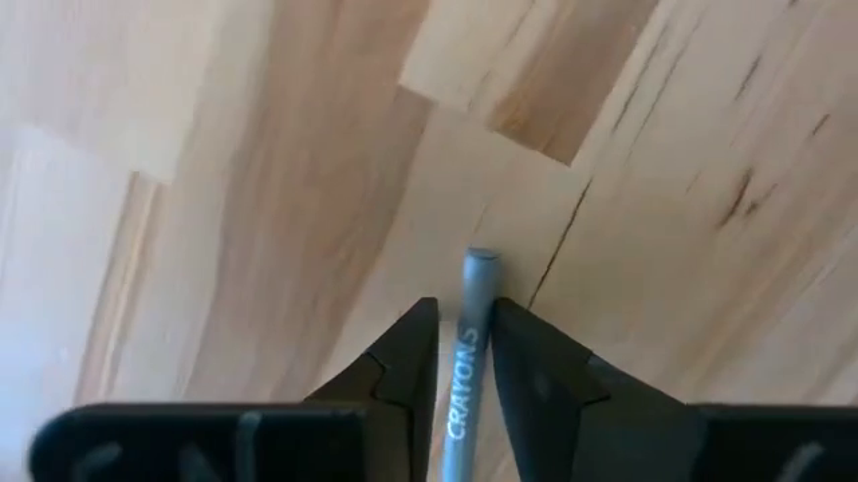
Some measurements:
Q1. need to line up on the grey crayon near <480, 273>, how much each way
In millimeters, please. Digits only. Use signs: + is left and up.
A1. [-1, 14]

